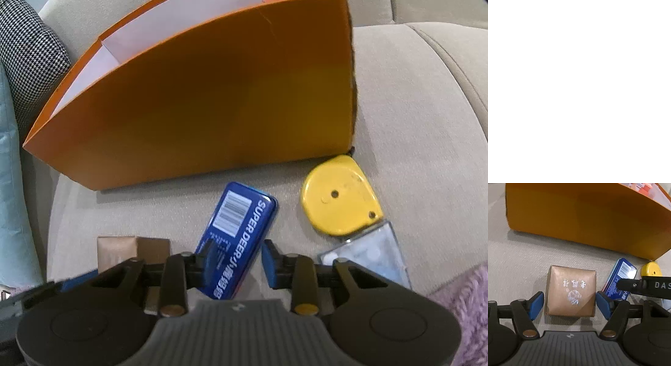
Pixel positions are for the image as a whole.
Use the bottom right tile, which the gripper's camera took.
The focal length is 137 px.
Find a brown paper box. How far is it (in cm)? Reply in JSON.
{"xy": [571, 291], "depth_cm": 14.0}
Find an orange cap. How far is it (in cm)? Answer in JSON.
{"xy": [645, 189], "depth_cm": 24.1}
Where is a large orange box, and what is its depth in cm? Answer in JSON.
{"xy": [587, 217], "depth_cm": 16.4}
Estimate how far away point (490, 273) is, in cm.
17.2
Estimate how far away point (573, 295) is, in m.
0.139
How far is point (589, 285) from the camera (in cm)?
14.6
